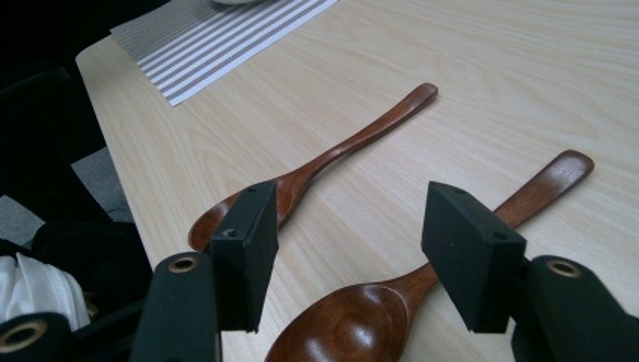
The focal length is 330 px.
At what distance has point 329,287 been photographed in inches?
6.50

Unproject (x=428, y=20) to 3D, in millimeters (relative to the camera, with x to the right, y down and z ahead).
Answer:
(97, -141, 287)

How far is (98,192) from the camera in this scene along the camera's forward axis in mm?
1373

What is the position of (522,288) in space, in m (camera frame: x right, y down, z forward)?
(0.042, 0.023, 0.068)

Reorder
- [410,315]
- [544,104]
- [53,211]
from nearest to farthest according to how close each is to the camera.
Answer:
[410,315], [544,104], [53,211]

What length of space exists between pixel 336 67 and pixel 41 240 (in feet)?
1.150

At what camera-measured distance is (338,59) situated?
288 mm

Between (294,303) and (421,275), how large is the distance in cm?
6.4

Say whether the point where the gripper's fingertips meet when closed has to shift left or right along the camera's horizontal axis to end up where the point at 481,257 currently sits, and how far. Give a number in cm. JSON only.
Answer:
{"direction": "right", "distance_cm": 2.7}

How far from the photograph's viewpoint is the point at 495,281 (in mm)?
71

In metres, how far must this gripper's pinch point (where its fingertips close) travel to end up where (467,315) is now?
0.051

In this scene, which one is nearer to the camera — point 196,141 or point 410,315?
point 410,315

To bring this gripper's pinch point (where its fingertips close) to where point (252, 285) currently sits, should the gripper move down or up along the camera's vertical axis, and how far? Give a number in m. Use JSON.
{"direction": "down", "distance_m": 0.017}

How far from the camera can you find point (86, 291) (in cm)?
28.6

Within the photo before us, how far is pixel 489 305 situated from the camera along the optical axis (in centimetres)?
7.3

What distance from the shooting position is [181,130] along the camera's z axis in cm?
28.7

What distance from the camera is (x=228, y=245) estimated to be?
71 millimetres

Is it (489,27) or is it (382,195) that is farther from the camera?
(489,27)

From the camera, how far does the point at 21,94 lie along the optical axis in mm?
361

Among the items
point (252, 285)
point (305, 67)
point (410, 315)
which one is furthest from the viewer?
point (305, 67)

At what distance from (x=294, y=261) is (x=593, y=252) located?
138mm

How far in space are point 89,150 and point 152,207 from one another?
1.214 meters

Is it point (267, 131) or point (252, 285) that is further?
point (267, 131)

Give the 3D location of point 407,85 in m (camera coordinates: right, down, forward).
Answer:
(0.066, -0.071, 0.242)

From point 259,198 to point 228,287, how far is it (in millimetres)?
27

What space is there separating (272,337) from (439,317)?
7.8 centimetres

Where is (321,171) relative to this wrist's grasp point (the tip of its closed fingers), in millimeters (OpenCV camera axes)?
(-7, -13, 101)
